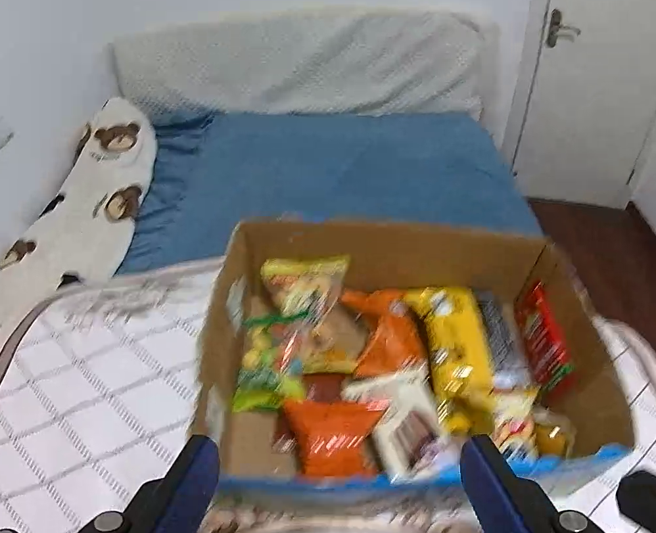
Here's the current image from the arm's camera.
Where along the depth axis is the red packet at pixel column 545, row 332, counting from the camera in m?
About 0.362m.
Give the depth of the cardboard box at pixel column 401, row 254 relative to the camera. In m, please.
About 0.404m.
whether the orange packet at pixel column 335, row 431 is farther from the viewer than the point at column 501, row 346
Yes or no?
No.
Depth reading at the blue bed at pixel column 335, row 168 in m?
About 1.194m.
How much extra distance from the camera does the door at pixel column 598, row 50 have compared with the bear-print pillow at pixel column 98, row 194 in m?
About 0.200m.
is the camera less than 0.6m away from the long yellow packet at pixel column 453, row 339
Yes or no?
Yes.
